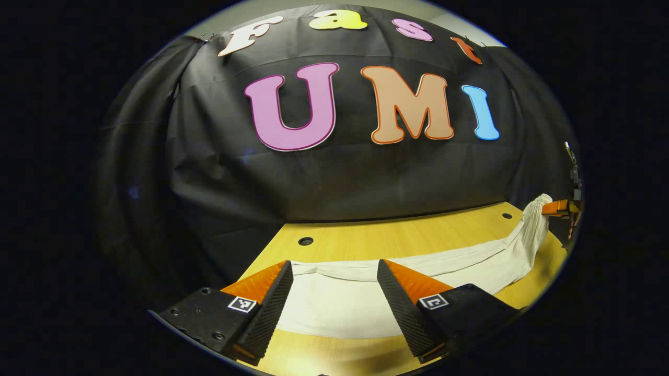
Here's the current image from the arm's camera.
How far away does the tabletop seen at 397,237 sit from the point where this was shot? [m] No need to be exact.
Answer: Around 0.47 m.
Are the camera and the black cloth wall seen at 339,183 separated by more than 0.4 m? True or false?
Answer: True
